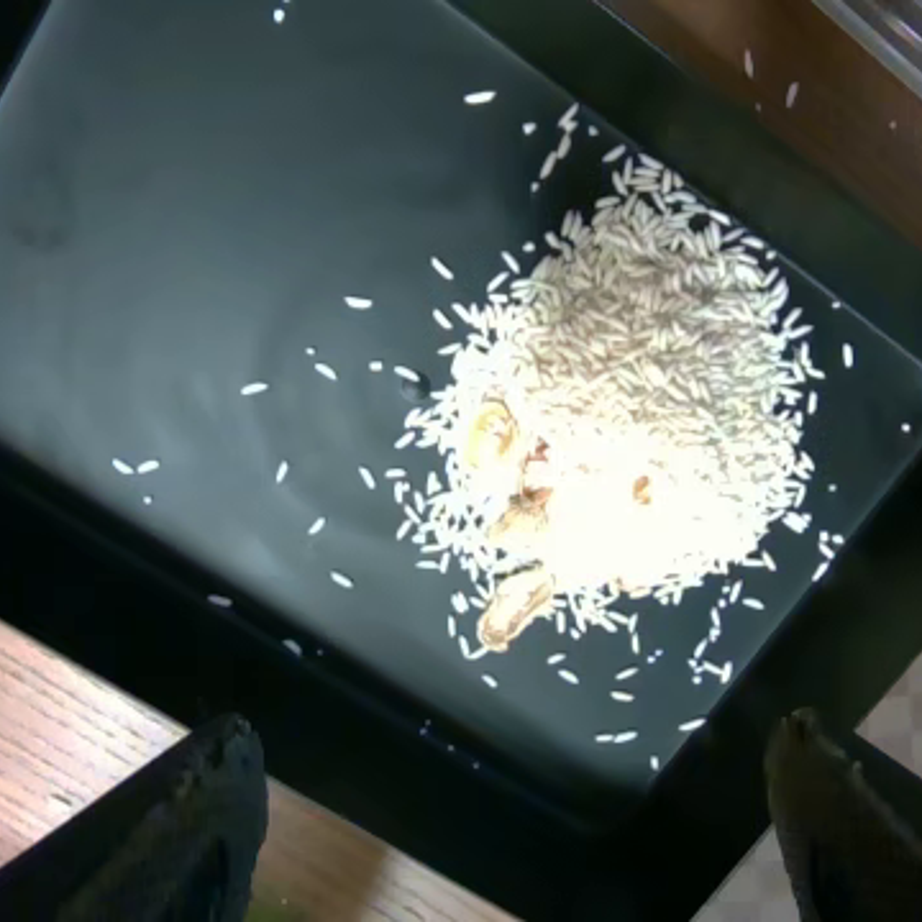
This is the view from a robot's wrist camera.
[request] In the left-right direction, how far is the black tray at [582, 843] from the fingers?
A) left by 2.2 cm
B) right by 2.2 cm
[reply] B)
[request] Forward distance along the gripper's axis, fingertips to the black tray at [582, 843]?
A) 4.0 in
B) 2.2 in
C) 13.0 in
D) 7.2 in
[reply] A)
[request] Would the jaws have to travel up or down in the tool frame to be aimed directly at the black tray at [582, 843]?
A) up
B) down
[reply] B)
